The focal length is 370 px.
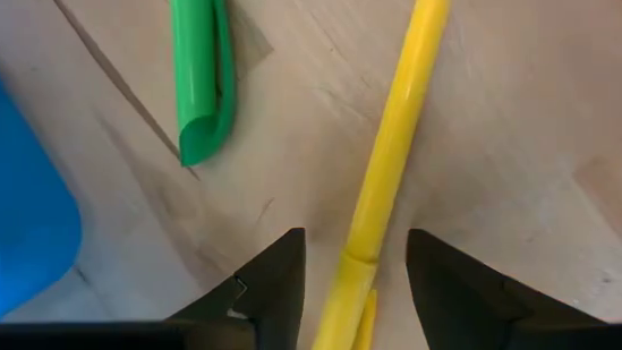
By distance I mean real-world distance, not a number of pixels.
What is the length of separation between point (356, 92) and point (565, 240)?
74 millimetres

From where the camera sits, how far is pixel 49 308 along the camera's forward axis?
0.14 meters

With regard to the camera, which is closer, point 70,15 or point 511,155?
point 511,155

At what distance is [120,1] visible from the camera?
0.12 meters

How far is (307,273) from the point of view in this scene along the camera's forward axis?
4.58 inches

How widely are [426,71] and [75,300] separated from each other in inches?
5.57

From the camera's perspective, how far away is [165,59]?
0.12m

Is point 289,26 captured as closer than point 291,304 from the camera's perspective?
No

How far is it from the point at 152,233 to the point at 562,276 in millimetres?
128

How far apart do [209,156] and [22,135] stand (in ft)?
0.21

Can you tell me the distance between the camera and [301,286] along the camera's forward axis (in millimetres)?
93

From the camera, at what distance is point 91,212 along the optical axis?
128 mm

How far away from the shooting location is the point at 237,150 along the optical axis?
11.8 cm

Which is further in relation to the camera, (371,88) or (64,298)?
(64,298)

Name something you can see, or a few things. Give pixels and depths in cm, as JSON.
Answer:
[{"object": "yellow pen", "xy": [383, 182], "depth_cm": 10.3}, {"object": "green pen", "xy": [203, 65], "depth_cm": 10.7}]

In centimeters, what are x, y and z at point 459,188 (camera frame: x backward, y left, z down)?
(-10.5, -4.3, 0.4)

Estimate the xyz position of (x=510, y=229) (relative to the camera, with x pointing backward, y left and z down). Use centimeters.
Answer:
(-10.3, -5.8, 1.6)

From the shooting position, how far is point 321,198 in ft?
0.37
